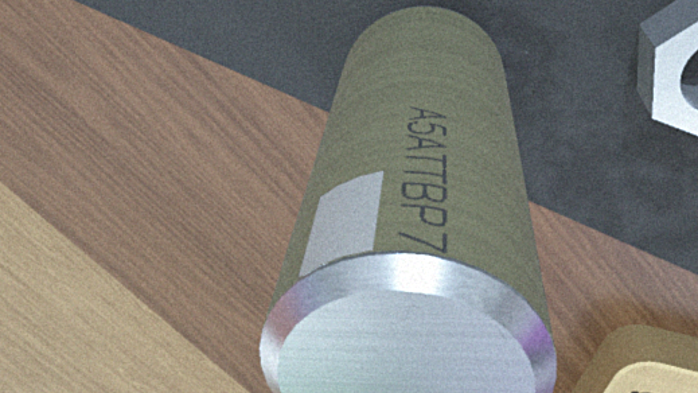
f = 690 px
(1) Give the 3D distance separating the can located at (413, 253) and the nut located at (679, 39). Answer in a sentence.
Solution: As the crow flies, the can located at (413, 253) to the nut located at (679, 39) is 13.0 cm.
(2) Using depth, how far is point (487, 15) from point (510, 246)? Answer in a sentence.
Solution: The segment joining point (487, 15) and point (510, 246) has a length of 11.8 cm.
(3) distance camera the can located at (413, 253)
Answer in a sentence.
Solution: The can located at (413, 253) appears at a camera distance of 11.0 cm.
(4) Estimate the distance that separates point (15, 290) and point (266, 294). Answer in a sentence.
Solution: The real-world distance between point (15, 290) and point (266, 294) is approximately 145.8 cm.
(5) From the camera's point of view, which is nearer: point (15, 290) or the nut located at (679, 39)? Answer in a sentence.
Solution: Of point (15, 290) and the nut located at (679, 39), the shallower in depth is the nut located at (679, 39).
